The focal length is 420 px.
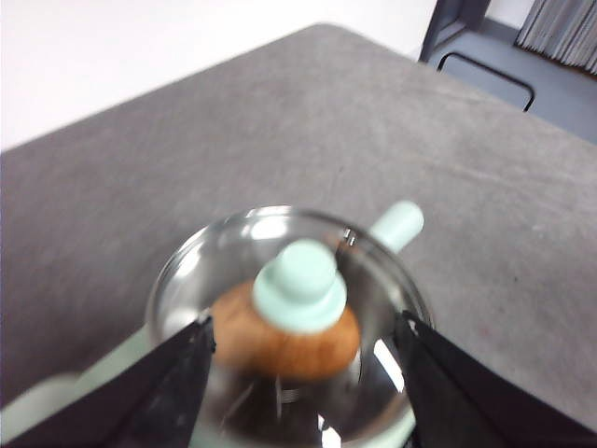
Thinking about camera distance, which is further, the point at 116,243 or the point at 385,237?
the point at 116,243

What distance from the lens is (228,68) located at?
26.39 inches

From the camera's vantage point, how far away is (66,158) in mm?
486

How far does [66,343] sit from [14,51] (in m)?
0.306

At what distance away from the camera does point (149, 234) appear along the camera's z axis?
1.420 feet

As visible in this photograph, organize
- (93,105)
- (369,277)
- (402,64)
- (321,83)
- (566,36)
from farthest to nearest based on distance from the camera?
(566,36), (402,64), (321,83), (93,105), (369,277)

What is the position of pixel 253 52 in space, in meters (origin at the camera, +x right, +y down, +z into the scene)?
(-0.088, -0.289, 0.715)

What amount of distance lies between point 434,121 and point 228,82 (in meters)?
0.322

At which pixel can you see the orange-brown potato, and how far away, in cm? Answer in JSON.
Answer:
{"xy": [280, 349], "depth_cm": 23.0}

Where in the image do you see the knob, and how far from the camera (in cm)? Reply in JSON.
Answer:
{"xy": [296, 284], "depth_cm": 20.6}

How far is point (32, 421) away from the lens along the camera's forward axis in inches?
9.06

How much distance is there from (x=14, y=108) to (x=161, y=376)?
0.503 m

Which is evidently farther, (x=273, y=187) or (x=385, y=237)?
(x=273, y=187)

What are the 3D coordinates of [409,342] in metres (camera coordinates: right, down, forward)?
(0.026, 0.029, 0.106)

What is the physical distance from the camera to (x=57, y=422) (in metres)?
0.073

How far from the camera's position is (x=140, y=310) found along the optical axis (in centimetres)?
37.8

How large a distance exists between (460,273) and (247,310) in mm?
303

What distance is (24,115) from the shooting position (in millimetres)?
480

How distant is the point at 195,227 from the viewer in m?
0.449
